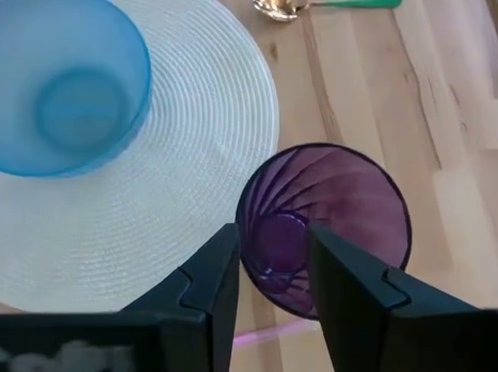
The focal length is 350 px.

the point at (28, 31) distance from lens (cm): 31.4
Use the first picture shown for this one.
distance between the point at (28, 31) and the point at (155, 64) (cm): 11.6
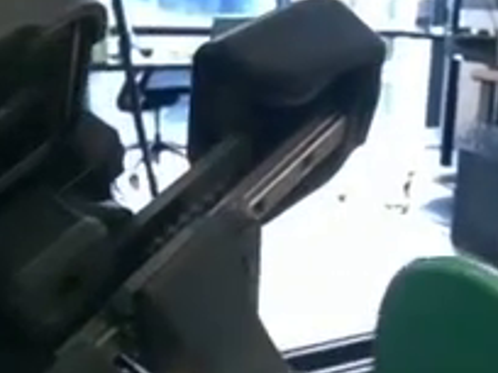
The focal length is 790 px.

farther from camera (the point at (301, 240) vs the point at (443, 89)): point at (443, 89)
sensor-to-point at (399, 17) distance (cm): 535.3
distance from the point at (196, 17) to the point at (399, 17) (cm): 134.9
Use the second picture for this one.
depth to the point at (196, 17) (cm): 502.4
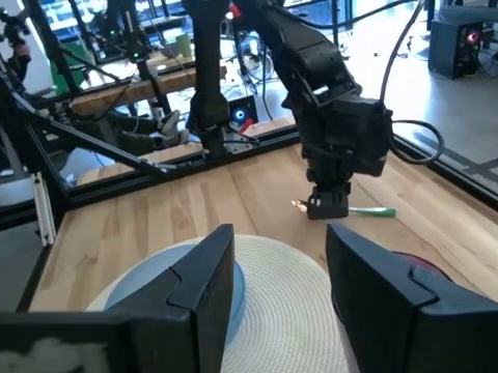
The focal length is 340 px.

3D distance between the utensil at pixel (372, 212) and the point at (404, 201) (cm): 6.4
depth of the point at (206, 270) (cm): 7.3
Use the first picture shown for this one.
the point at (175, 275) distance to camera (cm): 7.2
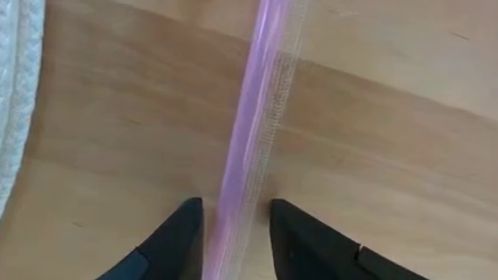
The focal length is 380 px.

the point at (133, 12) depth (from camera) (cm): 8.5
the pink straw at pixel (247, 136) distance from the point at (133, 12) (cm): 4.1
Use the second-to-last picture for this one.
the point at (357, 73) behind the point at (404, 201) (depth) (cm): 314.4
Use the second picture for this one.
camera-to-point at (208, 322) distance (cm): 14.5
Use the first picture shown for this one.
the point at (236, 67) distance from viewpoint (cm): 36.2
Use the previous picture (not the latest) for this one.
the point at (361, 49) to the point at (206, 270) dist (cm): 490.0
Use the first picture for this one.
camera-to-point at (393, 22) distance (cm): 38.4
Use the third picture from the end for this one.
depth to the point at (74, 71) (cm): 12.8
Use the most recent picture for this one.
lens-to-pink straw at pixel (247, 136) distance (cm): 10.1
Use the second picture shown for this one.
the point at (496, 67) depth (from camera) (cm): 408.0
